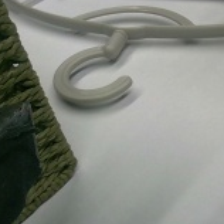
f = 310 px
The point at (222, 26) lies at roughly 256 mm from the camera.
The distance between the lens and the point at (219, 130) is 187 mm.
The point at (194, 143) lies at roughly 183 mm from the camera.
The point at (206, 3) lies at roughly 315 mm from the camera.
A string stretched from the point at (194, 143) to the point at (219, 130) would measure 19 mm.
